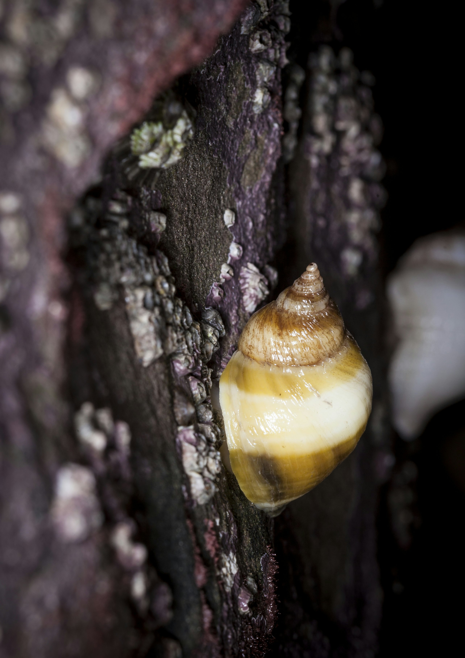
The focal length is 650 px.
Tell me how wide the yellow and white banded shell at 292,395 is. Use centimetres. 1.7
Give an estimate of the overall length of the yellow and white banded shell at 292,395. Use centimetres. 2.8
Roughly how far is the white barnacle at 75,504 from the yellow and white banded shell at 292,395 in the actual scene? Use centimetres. 2.7
